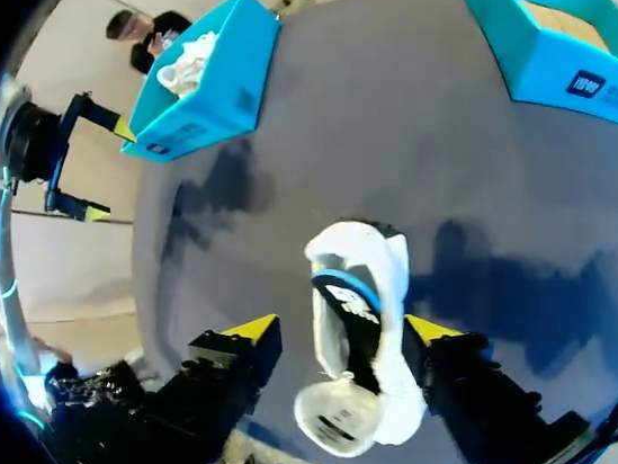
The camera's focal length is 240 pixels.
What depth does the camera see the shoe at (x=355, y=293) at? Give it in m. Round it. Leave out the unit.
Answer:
0.19
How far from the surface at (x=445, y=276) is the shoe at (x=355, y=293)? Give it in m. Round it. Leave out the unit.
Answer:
0.13
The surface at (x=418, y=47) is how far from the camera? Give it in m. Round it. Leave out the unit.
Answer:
0.25
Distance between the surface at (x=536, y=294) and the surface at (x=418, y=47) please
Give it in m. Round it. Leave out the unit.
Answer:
0.39
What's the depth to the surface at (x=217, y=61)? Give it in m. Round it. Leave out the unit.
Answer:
0.28
